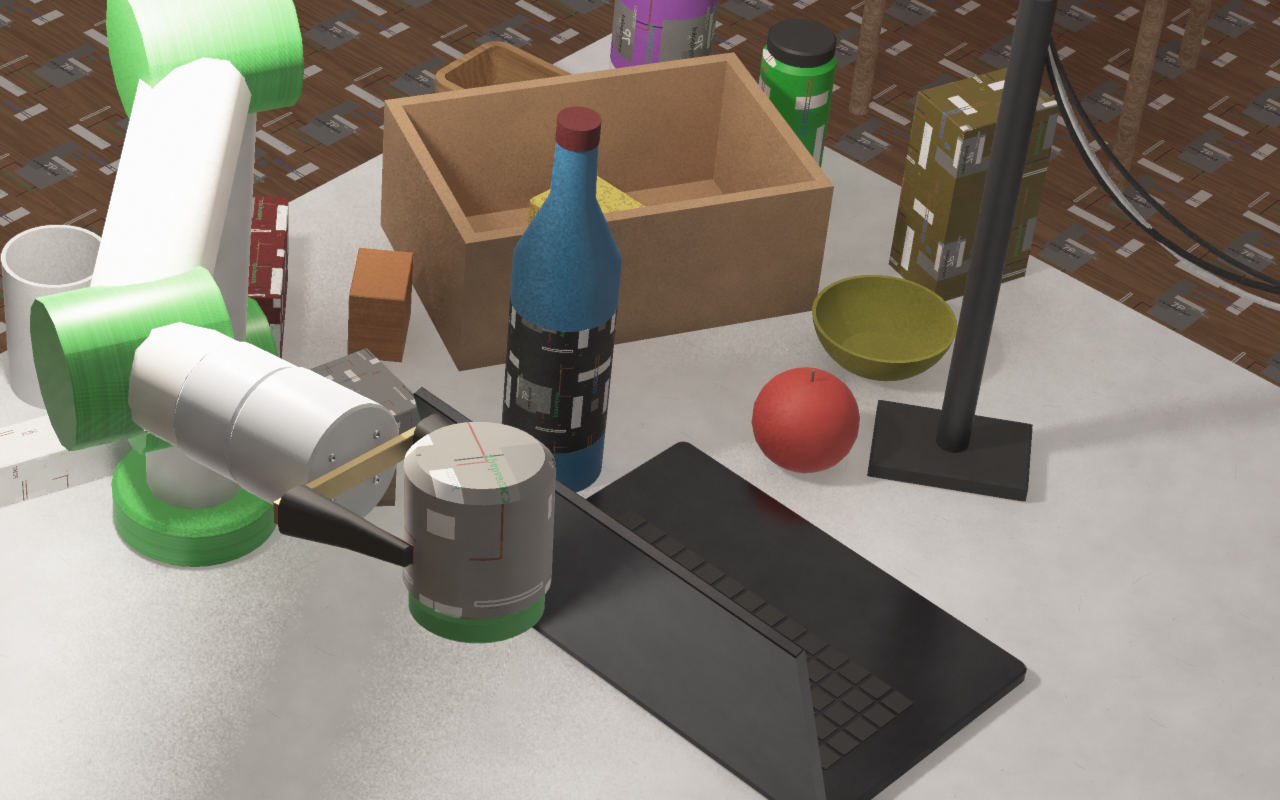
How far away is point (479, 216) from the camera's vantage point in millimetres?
2334

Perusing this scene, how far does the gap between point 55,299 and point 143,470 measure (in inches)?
16.12

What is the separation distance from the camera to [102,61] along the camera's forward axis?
3.974m

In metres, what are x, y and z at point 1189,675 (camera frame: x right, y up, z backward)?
(0.381, -0.191, -1.978)

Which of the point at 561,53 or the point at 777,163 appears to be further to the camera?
the point at 561,53

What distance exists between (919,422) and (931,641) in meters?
0.238

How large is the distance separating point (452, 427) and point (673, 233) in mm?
701

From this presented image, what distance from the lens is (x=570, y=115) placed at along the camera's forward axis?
1916mm

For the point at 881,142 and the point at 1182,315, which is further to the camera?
the point at 881,142

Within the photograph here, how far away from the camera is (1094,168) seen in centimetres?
196.8

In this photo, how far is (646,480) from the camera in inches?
81.69

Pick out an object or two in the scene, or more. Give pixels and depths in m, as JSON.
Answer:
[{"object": "bowl", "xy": [883, 326], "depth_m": 2.254}, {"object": "laptop", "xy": [735, 663], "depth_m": 1.739}]

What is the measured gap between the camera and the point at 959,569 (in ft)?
6.709

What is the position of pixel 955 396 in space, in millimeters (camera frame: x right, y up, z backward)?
(232, 3, -2094)

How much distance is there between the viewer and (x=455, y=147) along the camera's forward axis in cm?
228.4

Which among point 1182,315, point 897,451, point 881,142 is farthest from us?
point 881,142

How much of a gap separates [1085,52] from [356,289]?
228.7 cm

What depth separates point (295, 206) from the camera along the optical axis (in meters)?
2.328
